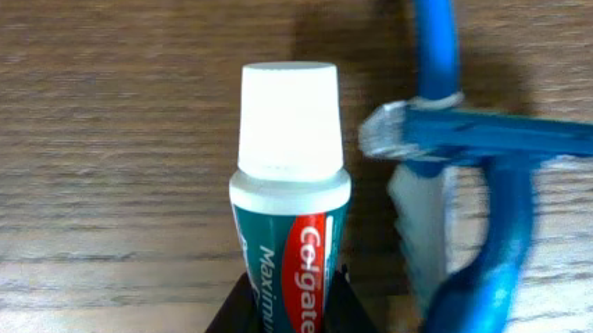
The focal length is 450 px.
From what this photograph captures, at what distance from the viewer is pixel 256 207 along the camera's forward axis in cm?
7.1

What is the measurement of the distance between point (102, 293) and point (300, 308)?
53 millimetres

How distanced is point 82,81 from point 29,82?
0.011m

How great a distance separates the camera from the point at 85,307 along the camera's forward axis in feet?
0.346

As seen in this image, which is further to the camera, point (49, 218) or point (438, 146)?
point (49, 218)

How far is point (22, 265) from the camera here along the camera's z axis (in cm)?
10.2

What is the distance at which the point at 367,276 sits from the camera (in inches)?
4.01

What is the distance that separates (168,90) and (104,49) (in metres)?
0.015

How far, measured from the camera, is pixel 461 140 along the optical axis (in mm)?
74

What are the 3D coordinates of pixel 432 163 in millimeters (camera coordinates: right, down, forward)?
(25, -1, 83)

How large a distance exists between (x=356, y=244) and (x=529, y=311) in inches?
1.70

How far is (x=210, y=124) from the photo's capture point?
93 millimetres

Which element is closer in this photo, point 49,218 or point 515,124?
point 515,124

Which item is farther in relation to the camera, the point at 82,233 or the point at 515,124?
the point at 82,233

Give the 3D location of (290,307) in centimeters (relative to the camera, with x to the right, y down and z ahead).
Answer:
(-0.1, 2.3, 7.6)

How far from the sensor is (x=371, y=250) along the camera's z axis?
3.94 inches

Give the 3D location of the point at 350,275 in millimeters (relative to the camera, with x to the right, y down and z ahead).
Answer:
(12, 24, 102)

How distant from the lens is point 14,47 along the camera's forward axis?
8.9 cm

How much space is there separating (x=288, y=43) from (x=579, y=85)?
5.9cm

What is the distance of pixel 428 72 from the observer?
0.082 meters

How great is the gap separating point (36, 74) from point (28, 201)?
2.8 cm
